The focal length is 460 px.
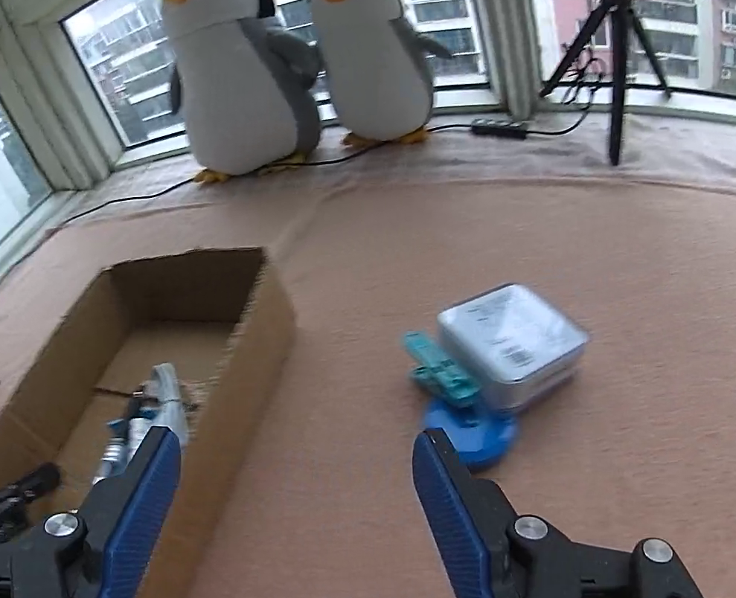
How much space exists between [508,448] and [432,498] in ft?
0.493

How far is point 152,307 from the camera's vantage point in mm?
355

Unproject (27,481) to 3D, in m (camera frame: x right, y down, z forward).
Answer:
(-0.217, 0.120, 0.220)

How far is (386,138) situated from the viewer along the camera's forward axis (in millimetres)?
516

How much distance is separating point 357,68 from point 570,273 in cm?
31.2

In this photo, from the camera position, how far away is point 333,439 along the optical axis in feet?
0.837

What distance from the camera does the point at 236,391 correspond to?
9.27 inches

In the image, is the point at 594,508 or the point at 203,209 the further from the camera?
the point at 203,209

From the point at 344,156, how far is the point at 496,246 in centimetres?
25.0

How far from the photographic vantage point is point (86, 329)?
313 mm

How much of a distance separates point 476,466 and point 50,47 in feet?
2.736

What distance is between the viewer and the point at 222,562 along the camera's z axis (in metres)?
0.206

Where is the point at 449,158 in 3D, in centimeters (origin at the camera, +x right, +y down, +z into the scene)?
(8.9, -14.8, 46.9)

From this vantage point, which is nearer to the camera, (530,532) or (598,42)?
(530,532)

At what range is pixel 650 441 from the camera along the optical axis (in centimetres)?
20.9

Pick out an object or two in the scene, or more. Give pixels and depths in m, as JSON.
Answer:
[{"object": "silver tin", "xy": [513, 340], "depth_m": 0.239}, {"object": "tripod", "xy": [621, 46], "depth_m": 0.359}, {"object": "blue disc", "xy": [472, 433], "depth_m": 0.225}, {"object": "teal clip", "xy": [442, 370], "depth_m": 0.242}, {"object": "box", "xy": [271, 336], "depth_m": 0.280}]

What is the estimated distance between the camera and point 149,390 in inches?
11.29

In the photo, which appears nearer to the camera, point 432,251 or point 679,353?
point 679,353
